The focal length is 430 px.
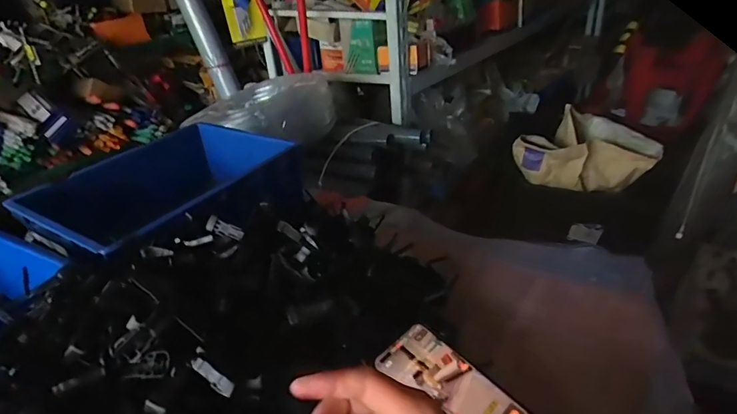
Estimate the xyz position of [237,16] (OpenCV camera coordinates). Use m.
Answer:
(-0.356, -0.518, 1.175)

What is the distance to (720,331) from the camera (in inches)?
29.26

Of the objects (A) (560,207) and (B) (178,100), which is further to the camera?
(B) (178,100)

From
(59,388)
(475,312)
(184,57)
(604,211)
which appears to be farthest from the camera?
(184,57)

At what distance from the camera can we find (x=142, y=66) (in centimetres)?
185.5

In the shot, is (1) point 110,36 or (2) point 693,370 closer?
(2) point 693,370

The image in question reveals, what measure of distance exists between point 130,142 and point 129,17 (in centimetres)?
48.0

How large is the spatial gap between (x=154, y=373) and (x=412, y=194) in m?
0.898

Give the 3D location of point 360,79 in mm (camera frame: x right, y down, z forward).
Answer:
(-24, -368, 1246)

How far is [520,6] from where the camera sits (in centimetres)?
169.6

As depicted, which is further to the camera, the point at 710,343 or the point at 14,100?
the point at 14,100

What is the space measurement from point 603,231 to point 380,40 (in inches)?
31.03

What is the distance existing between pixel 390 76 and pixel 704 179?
2.485 ft

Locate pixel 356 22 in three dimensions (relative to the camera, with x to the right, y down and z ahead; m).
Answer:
(-0.031, -0.471, 1.103)

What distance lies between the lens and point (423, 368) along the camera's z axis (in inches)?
16.50

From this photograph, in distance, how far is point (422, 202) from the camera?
3.945ft

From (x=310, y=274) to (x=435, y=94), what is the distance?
971 millimetres

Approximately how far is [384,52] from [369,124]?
0.190 metres

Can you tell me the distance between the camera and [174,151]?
0.838 meters

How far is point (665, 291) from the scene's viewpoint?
37.63 inches

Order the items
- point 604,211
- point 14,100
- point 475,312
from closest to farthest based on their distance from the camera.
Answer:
point 475,312
point 604,211
point 14,100

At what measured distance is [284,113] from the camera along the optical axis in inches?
39.92

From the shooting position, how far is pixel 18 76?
1.430 m
